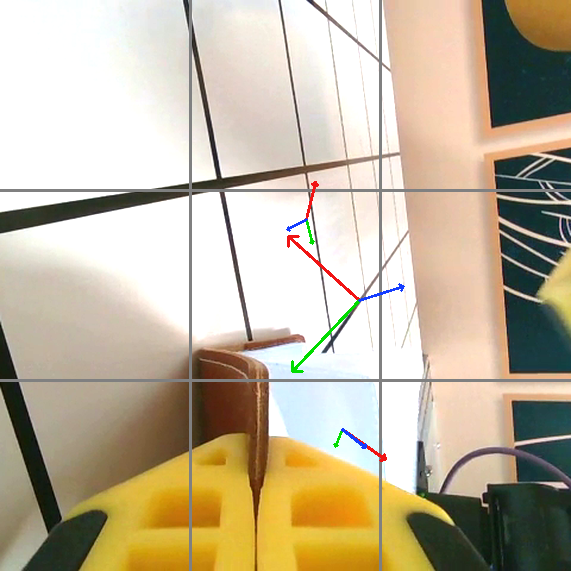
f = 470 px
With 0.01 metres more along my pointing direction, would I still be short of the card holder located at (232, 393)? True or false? true
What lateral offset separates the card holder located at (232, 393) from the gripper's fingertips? 0.006 metres left
